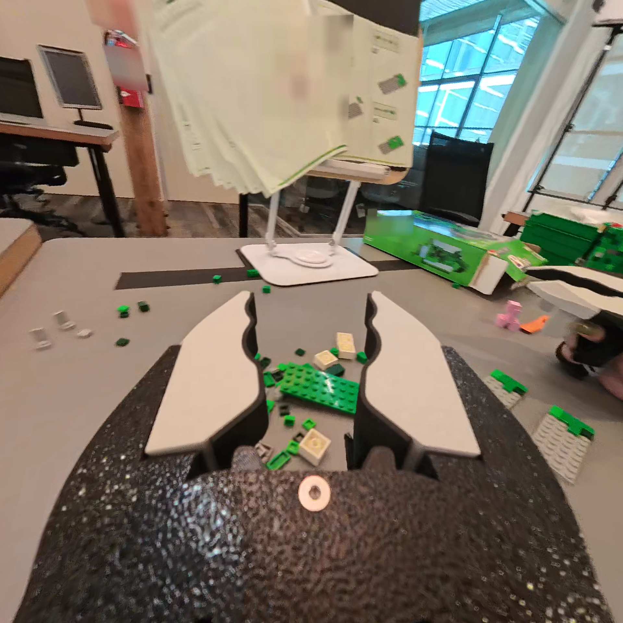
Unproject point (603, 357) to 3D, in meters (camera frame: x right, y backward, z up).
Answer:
(0.285, -0.255, -0.045)

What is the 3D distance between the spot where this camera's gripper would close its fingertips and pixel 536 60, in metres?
5.033

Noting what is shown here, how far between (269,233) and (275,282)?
114 millimetres

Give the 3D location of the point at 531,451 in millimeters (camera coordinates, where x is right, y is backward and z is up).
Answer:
(51, -60, -32)

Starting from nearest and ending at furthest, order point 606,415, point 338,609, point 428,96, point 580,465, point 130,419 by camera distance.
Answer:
point 338,609 < point 130,419 < point 580,465 < point 606,415 < point 428,96

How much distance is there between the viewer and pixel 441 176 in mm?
1311

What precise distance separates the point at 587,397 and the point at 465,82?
19.060 feet

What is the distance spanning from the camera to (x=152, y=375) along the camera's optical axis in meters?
0.079

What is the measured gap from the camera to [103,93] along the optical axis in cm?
251.6

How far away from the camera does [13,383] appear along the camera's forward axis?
0.196m

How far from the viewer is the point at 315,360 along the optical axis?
259 millimetres

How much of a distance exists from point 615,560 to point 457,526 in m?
0.227

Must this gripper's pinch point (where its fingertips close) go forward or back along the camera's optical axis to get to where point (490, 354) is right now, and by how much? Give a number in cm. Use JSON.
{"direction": "forward", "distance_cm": 18.2}

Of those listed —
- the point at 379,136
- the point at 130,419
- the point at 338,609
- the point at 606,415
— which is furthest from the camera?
the point at 379,136

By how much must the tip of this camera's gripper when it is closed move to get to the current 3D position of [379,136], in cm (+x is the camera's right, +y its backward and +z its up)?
(10.7, -26.7, 26.6)

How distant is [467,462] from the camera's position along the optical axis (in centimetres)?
5.9

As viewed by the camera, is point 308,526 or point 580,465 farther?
point 580,465

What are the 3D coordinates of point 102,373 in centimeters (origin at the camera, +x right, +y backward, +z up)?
(-17.3, -21.5, -5.1)

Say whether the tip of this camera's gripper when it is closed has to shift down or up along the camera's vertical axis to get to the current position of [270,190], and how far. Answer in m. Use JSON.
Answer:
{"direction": "up", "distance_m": 0.130}

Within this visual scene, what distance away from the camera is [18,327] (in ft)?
0.798

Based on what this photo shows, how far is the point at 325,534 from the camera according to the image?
44 millimetres

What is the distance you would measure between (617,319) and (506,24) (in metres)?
5.697

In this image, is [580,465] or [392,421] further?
[580,465]

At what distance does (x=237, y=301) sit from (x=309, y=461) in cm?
12.7

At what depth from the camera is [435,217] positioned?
669 millimetres

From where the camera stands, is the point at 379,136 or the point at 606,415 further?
the point at 379,136

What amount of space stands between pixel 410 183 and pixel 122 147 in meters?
3.382
